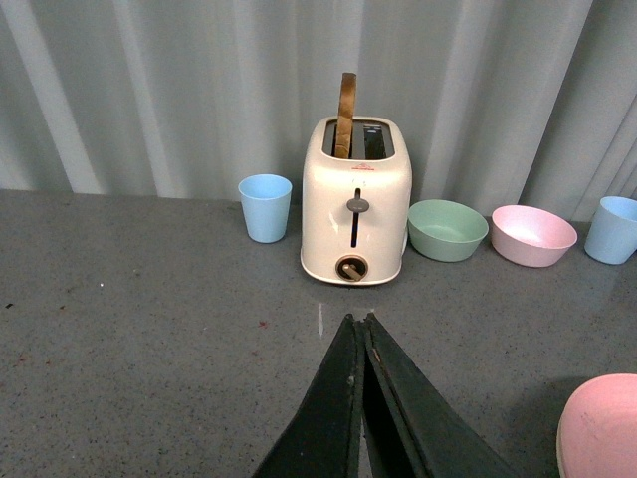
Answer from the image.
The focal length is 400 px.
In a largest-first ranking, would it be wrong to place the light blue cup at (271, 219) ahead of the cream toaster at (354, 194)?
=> yes
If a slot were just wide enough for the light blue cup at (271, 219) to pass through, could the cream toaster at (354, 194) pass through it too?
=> no
